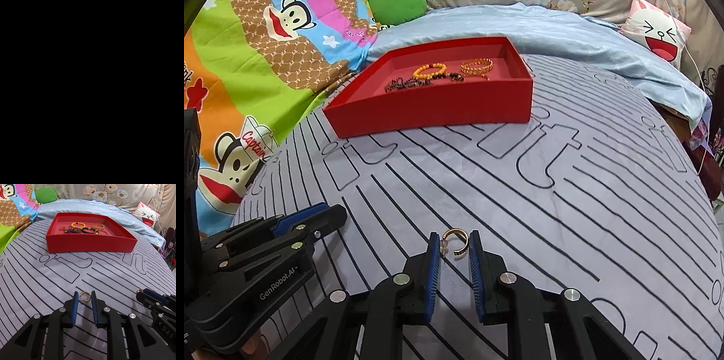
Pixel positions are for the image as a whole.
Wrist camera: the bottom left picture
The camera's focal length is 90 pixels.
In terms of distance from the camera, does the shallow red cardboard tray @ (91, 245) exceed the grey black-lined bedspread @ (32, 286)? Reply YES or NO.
YES
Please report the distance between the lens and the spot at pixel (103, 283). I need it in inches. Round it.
It's about 6in away.
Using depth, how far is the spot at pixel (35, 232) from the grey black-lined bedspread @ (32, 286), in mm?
Close to 239mm.
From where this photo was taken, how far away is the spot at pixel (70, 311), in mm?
About 75mm from the camera.
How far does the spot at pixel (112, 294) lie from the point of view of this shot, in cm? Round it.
The spot at pixel (112, 294) sits about 15cm away.
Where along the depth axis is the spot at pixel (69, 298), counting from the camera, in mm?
It's roughly 130mm from the lens.
